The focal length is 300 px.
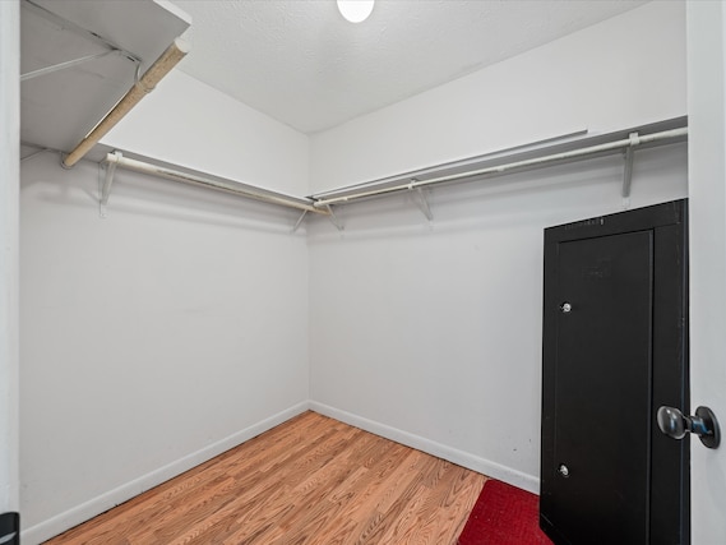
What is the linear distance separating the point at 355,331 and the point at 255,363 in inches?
32.0

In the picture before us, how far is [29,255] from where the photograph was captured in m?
1.44

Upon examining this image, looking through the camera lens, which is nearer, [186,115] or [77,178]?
[77,178]

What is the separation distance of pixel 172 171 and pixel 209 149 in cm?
47

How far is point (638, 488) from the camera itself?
105 cm

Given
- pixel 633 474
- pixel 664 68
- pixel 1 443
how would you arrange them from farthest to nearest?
pixel 664 68
pixel 633 474
pixel 1 443

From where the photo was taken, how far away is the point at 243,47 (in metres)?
1.75

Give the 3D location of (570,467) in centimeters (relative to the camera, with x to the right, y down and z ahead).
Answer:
(91, 85, 130)

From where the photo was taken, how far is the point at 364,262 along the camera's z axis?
8.00 feet

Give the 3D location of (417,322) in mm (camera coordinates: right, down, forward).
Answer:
(396, 358, 2162)

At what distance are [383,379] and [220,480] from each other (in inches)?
47.9

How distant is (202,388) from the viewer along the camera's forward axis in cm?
204

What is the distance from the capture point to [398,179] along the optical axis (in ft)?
6.27

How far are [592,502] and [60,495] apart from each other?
244 centimetres

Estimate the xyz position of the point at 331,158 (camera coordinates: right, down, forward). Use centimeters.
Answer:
(-27, -98, 261)

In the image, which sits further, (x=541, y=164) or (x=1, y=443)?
(x=541, y=164)

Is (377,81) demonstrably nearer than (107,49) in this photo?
No

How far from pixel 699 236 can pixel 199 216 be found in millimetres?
2313

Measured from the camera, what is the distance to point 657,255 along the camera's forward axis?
1.03 meters

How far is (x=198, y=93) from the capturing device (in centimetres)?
202

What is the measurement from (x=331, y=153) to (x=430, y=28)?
4.03ft

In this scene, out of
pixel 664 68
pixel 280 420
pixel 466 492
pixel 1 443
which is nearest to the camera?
pixel 1 443

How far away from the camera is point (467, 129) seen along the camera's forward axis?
1936mm
